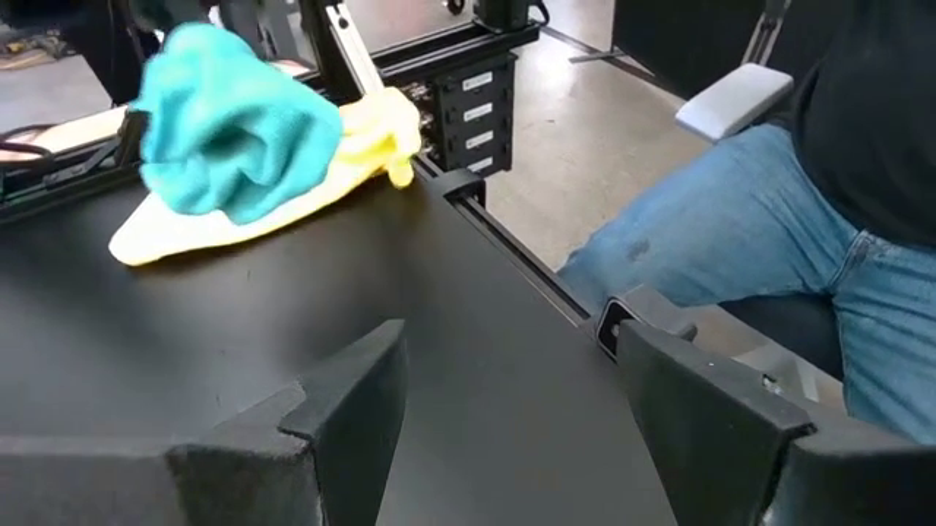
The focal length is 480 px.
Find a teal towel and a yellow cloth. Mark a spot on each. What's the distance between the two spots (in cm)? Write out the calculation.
Teal towel: pixel (239, 145), depth ≈ 25.7 cm
Yellow cloth: pixel (161, 233), depth ≈ 37.3 cm
Offset across the image ≈ 12.5 cm
Depth offset = 37.3 - 25.7 = 11.6 cm
Total distance = √(offset across the image² + depth offset²) = √(12.5² + 11.6²) = 17.1 cm
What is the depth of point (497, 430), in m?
0.27
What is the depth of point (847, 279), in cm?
62.0
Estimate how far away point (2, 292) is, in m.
0.36
